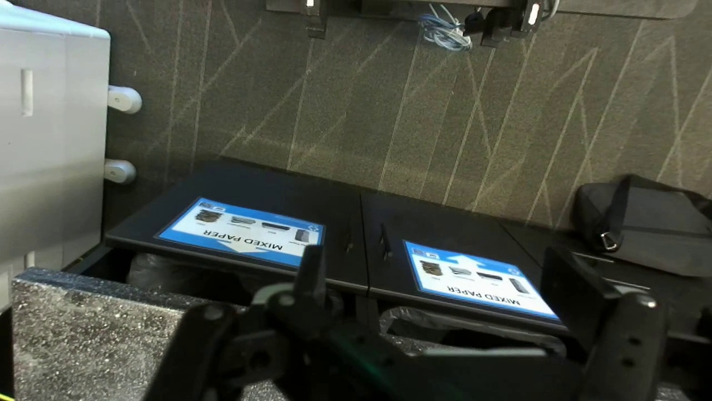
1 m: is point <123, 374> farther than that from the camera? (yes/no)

No.

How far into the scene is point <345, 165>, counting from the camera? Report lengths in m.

Roughly 1.32 m.

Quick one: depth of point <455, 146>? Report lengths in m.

Roughly 1.30 m.

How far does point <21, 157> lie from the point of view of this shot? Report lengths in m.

Roughly 0.90 m.

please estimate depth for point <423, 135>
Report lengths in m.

Roughly 1.29 m.

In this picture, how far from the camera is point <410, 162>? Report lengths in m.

Roughly 1.32 m.

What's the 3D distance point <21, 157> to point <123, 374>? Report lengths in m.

Roughly 0.64 m.

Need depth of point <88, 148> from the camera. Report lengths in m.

Roughly 1.14 m.

